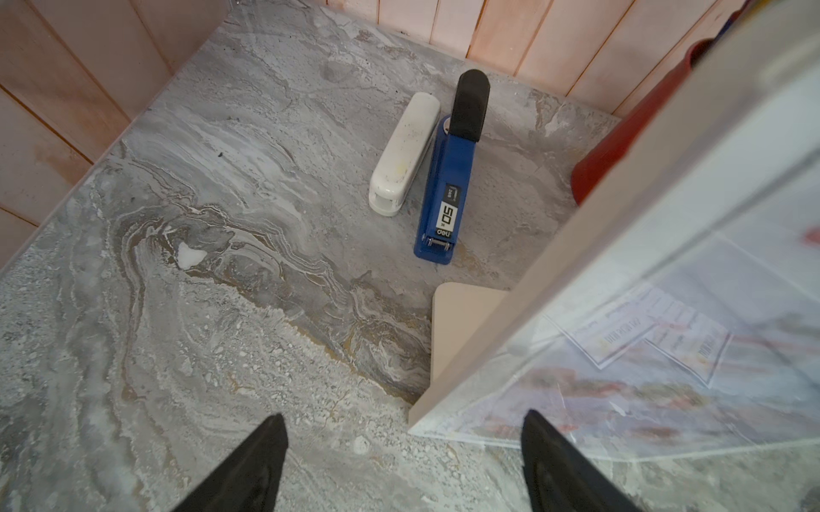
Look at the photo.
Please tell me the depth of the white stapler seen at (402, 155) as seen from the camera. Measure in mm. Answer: 227 mm
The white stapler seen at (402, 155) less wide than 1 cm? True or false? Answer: false
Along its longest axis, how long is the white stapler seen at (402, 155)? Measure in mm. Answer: 109 mm
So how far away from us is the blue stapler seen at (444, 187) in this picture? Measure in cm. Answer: 21.9 cm
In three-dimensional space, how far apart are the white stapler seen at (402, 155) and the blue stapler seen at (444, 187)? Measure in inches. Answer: 1.6 in
